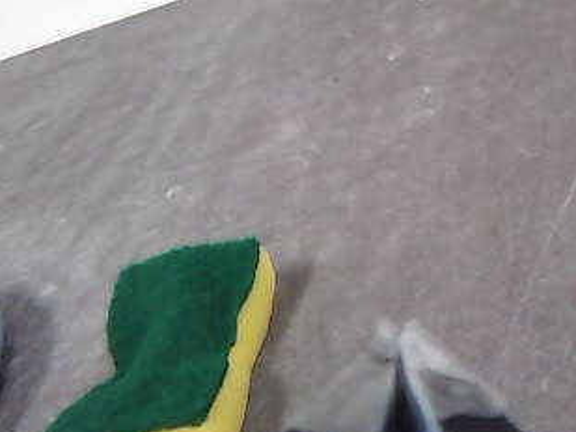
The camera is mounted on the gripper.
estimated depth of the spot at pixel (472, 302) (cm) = 30.9
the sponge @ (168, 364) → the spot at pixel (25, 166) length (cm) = 35.6
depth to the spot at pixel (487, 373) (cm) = 28.0
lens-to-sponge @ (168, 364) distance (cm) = 30.4
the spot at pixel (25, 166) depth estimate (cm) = 62.0
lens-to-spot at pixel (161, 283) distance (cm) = 34.5
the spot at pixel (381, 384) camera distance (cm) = 10.8
